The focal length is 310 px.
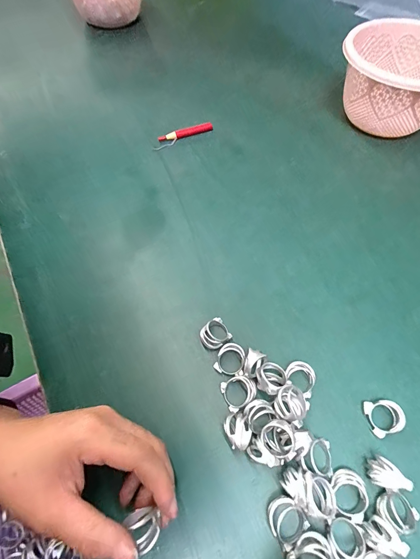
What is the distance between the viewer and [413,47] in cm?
37.3

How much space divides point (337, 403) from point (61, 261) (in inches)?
11.14

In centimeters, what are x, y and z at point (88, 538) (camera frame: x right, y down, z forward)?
(-6.2, 13.2, 16.9)

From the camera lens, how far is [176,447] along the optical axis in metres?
0.229

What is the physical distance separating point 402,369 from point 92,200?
1.155ft

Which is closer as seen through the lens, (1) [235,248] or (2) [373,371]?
(2) [373,371]

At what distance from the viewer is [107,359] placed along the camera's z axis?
0.866 ft

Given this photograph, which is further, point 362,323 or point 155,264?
point 155,264

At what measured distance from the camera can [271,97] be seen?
1.455 feet

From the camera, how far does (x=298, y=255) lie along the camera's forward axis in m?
0.310

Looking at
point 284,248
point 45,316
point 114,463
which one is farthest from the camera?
point 284,248

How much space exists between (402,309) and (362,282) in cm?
4.1

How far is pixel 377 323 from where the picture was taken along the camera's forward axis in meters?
0.270

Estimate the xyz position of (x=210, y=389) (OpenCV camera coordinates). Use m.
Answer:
(0.001, 0.085, 0.247)

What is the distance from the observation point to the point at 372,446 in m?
0.225

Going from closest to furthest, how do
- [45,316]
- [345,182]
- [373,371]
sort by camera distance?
[373,371]
[45,316]
[345,182]

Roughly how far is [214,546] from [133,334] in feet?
0.510

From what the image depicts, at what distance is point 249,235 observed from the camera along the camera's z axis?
0.324 metres

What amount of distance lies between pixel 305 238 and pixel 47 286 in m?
0.260

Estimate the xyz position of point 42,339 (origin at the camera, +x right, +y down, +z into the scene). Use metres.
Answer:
(-0.141, 0.050, 0.271)

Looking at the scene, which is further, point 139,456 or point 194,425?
point 194,425

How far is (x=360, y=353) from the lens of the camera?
258 millimetres

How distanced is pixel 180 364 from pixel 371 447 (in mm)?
153
